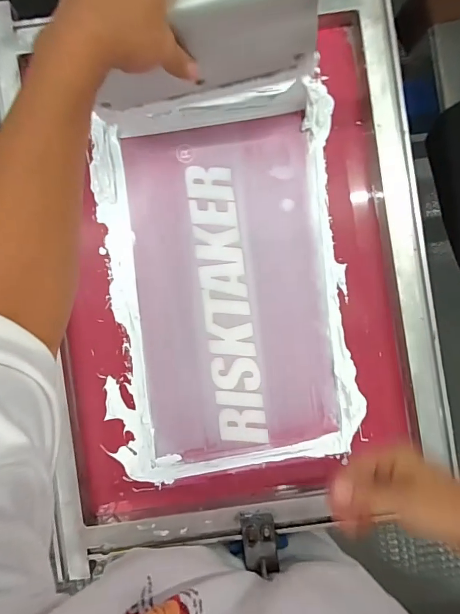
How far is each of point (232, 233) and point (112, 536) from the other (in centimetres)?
38.8

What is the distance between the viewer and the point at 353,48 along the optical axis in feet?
1.599

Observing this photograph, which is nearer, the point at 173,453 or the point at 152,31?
the point at 152,31

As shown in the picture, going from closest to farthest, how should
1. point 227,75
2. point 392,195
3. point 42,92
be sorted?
point 42,92 < point 227,75 < point 392,195

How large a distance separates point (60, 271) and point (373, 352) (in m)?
0.380

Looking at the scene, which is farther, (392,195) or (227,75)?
(392,195)

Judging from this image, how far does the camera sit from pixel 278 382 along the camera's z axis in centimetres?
49.4

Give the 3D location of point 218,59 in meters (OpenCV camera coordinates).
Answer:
(-0.013, -0.233, 0.371)

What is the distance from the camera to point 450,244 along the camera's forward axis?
51.7 cm

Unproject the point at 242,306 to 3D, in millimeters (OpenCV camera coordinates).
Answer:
(13, 0, 489)

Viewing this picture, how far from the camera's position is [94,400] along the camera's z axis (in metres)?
0.478

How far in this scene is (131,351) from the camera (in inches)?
19.03

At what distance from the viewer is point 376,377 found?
49.8 centimetres

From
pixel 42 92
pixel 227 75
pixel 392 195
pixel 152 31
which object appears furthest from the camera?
pixel 392 195

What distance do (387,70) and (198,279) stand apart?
0.328 m

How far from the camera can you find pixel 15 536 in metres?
0.180

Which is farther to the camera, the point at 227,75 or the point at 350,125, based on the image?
the point at 350,125

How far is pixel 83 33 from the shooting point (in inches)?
10.20

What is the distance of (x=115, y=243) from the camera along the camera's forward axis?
48.4 cm

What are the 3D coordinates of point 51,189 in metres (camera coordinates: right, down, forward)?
(-0.124, -0.081, 0.268)

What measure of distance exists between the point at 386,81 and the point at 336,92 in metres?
0.059

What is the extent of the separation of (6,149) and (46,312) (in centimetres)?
10.8

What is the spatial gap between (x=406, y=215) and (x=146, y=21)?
0.343 metres
